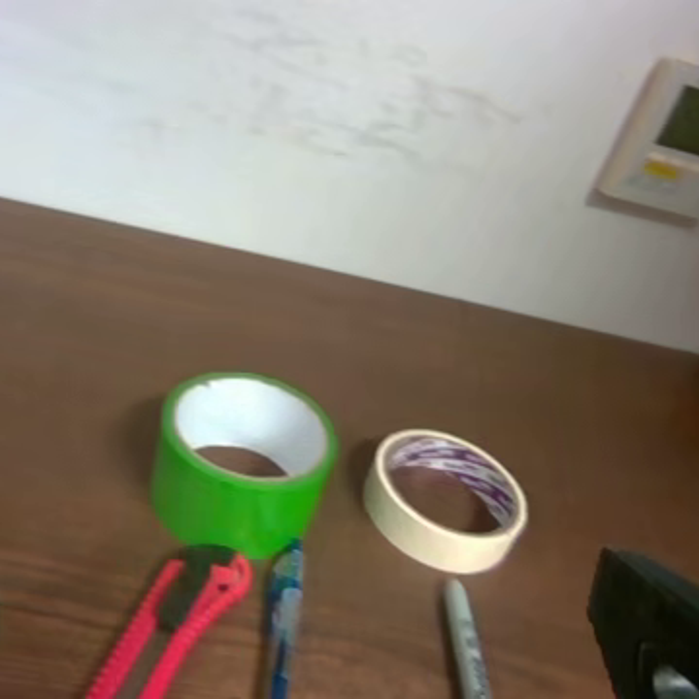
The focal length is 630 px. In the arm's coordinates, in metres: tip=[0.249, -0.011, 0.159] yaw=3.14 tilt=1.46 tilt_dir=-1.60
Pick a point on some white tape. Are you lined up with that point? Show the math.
White tape: at (461, 552)
Going straight down, the gripper lands: below the image
Offset right in the image ~ 0.127 m
Offset up in the image ~ 0.164 m
Image right, in the arm's axes = (cos(yaw), sin(yaw)) = (cos(3.14), sin(3.14)) = (-1.000, 0.002)
Image up, in the arm's axes = (-sin(yaw), cos(yaw)) = (-0.002, -1.000)
Move = offset right * image right + offset up * image up = 0.127 * (-1.000, 0.002) + 0.164 * (-0.002, -1.000) = (-0.127, -0.164) m
Target = tip + move = (0.249, -0.011) + (-0.127, -0.164) = (0.122, -0.175) m
Length of the move = sqrt((-0.127)**2 + (-0.164)**2) = 0.207 m
Lined up (within 0.02 m)? 0.207 >= 0.02, so no
